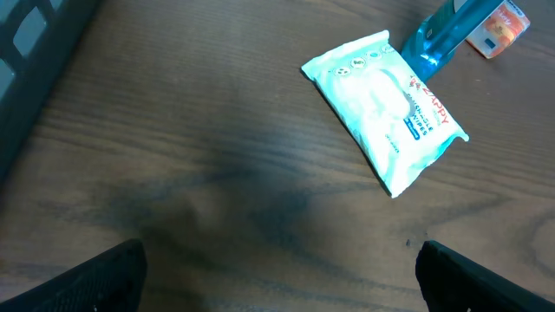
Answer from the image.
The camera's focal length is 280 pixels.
**Question:** How distant is the orange foil packet at pixel (496, 34) from the gripper fingertips? Round it. Spell it out.
**Answer:** thirty-five centimetres

**Question:** What do the fingertips have to move, sideways, up/down and forward/back, to reach the bottle at pixel (446, 29)? Round it. Spell it out.
**Answer:** right by fourteen centimetres / up by seven centimetres / forward by eighteen centimetres

